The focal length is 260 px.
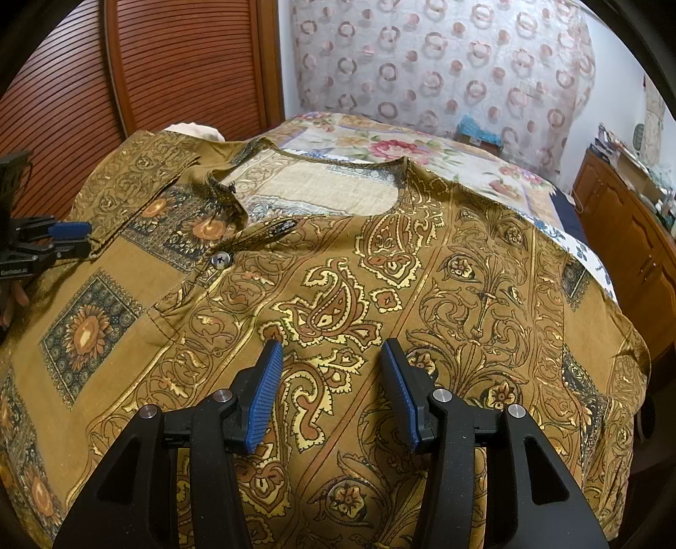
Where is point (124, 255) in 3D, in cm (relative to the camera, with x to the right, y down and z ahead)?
(-18.4, -2.3, 17.8)

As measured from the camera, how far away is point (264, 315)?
13.6 cm

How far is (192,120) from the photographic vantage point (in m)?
0.764

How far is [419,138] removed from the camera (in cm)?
108.2

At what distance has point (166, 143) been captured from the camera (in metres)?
0.270

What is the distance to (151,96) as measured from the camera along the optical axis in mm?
550

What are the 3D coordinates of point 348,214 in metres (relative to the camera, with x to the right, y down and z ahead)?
(0.014, -0.052, 0.202)

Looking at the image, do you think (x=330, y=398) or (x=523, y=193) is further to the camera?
(x=523, y=193)

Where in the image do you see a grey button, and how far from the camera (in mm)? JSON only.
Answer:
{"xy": [221, 259], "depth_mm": 160}

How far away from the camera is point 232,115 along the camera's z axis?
0.931 m

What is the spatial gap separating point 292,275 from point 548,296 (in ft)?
0.596

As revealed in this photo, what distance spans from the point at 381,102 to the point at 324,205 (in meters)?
1.942

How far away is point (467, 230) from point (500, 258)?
36mm

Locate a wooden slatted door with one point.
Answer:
(178,63)

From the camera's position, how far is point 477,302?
0.444ft

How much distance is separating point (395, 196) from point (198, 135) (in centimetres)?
30.6

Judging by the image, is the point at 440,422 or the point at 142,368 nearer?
the point at 440,422

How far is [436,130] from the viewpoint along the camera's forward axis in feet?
5.228

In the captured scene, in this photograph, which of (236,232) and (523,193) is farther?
(523,193)
